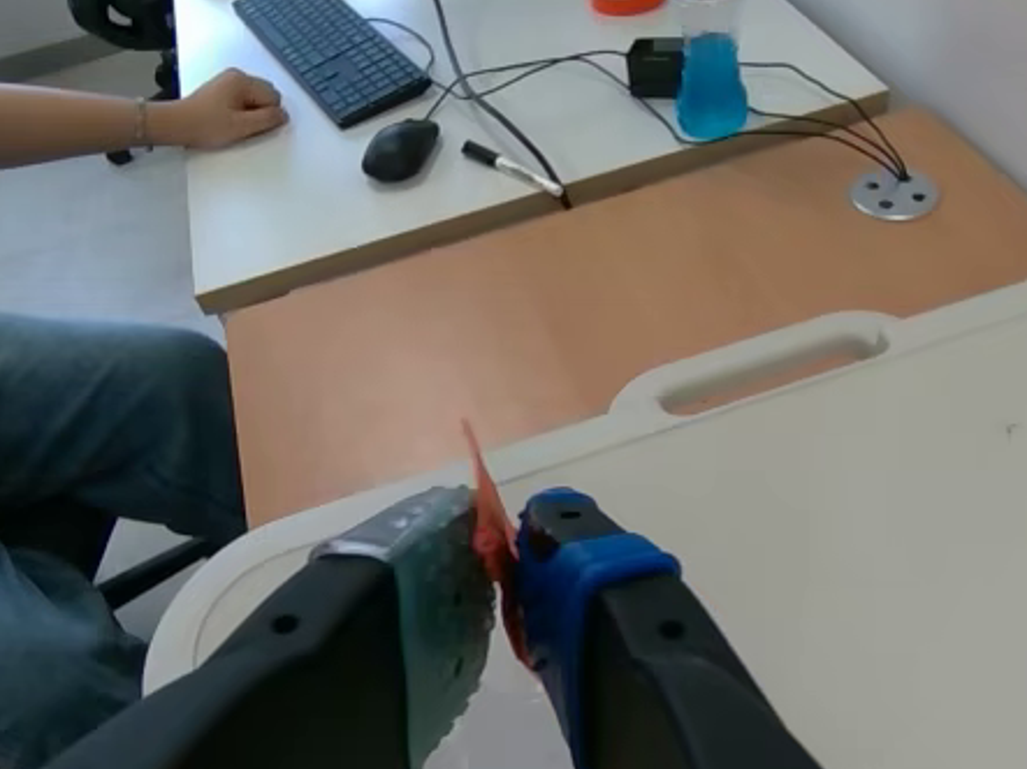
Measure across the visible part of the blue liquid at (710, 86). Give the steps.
True size ≈ 5.7 cm
Opposite edges: (682, 86), (743, 86)
Size in pixels = 743 − 682 = 61 px
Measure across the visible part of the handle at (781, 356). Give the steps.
True size ≈ 13.3 cm
Opposite edges: (614, 412), (894, 319)
Size in pixels = √((894 − 614)² + (412 − 319)²) = 295 px
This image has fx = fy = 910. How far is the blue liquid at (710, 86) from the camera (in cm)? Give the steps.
Distance from the camera = focal length × true size / size in pixels = 910 × 5.7 / 61 = 85.0 cm
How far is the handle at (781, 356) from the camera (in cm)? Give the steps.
Distance from the camera = focal length × true size / size in pixels = 910 × 13.3 / 295 = 41.0 cm
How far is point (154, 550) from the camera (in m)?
1.564
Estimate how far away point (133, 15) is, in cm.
215.8
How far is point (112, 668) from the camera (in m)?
0.912
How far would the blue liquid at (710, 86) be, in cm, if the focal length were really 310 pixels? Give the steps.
Distance from the camera = focal length × true size / size in pixels = 310 × 5.7 / 61 = 29.0 cm
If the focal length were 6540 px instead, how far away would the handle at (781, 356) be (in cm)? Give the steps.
Distance from the camera = focal length × true size / size in pixels = 6540 × 13.3 / 295 = 294.9 cm
